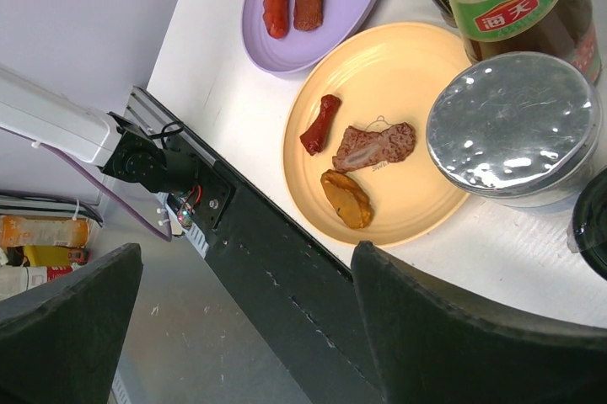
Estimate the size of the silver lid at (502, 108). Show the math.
True size: about 5.7 cm
Edge pixels: (474, 66), (552, 183)
Size in the image = sqrt((552 - 474)^2 + (183 - 66)^2) = 141 px
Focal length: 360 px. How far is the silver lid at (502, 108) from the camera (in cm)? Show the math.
Distance from the camera = focal length * true size / size in the image = 360 * 5.7 / 141 = 14.6 cm
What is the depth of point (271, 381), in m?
0.414
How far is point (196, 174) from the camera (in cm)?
54.2
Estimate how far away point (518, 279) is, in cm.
25.6
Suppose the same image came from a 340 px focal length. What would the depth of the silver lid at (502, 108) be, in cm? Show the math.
Distance from the camera = focal length * true size / size in the image = 340 * 5.7 / 141 = 13.7 cm
